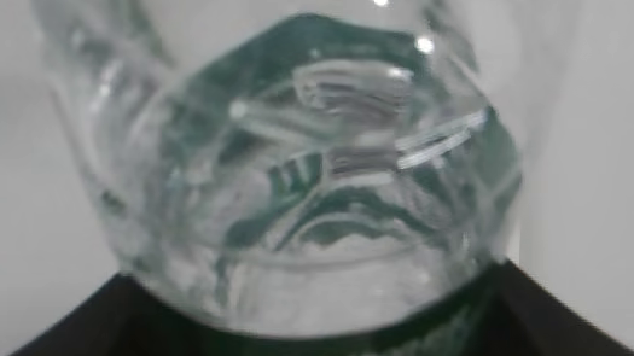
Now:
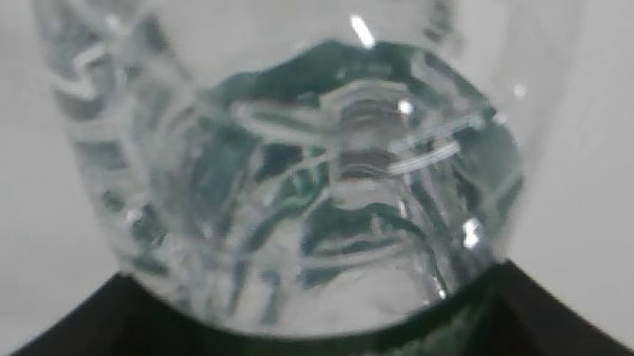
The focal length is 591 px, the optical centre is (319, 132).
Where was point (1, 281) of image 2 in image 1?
hidden
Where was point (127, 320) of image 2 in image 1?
on the gripper
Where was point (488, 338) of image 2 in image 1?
on the gripper
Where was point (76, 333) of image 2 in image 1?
on the gripper
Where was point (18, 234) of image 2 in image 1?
[96, 266]
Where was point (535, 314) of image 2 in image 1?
on the gripper
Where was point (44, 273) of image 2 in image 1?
hidden
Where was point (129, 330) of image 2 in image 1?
on the gripper
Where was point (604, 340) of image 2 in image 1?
on the gripper
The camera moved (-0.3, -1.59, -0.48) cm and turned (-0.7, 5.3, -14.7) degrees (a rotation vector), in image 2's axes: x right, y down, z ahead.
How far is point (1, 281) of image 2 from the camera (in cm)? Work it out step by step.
Match in image 1: hidden, so can't triangulate
Depth ≈ 22.6 cm
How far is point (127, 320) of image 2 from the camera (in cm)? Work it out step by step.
Match in image 1: it moves with the camera, so can't triangulate
Depth ≈ 8.5 cm
